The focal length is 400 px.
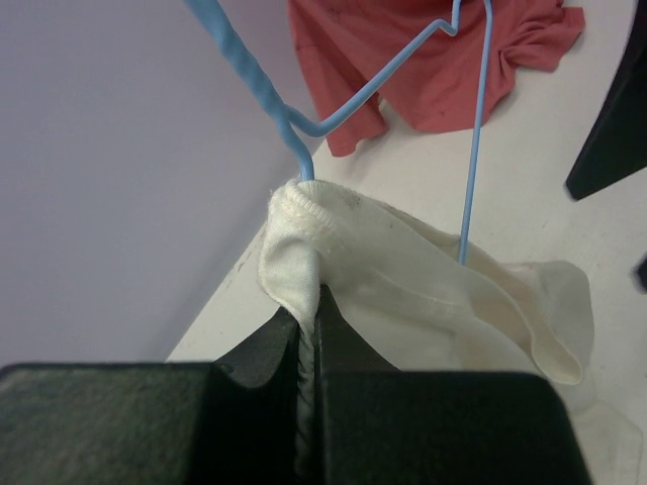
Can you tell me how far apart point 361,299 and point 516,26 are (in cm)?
65.5

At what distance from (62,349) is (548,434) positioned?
0.74 meters

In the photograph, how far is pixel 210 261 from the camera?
73.6cm

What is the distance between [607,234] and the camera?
463 millimetres

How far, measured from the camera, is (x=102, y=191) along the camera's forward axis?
0.56 m

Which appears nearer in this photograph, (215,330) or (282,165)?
(215,330)

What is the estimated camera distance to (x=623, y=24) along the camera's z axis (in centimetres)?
56.8

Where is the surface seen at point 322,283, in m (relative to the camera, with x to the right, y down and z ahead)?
(-0.002, 0.013, 0.132)

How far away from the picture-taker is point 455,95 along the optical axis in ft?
2.13

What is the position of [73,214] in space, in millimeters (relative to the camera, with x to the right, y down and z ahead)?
(-358, -43, 545)

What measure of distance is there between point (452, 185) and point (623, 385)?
324mm

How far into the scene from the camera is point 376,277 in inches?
5.65

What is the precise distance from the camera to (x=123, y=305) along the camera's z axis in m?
0.65

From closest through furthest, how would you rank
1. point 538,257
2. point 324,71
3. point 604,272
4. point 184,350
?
1. point 604,272
2. point 538,257
3. point 324,71
4. point 184,350

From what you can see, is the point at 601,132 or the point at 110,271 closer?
the point at 601,132

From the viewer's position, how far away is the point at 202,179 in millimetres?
657

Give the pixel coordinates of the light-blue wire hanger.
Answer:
[243, 61]

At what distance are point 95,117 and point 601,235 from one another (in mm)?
655
